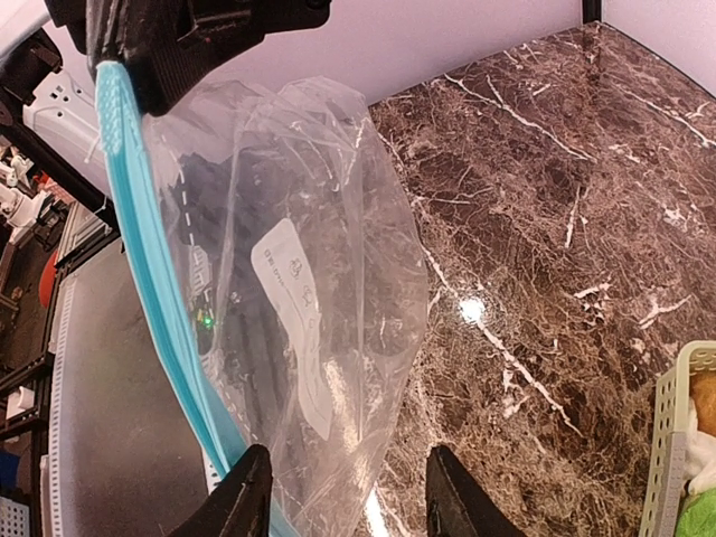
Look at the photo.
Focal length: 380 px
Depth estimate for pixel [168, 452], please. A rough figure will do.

around 394 millimetres

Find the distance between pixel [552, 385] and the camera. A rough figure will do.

around 293 millimetres

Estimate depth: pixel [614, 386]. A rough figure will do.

around 268 millimetres

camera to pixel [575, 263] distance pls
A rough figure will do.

around 337 millimetres

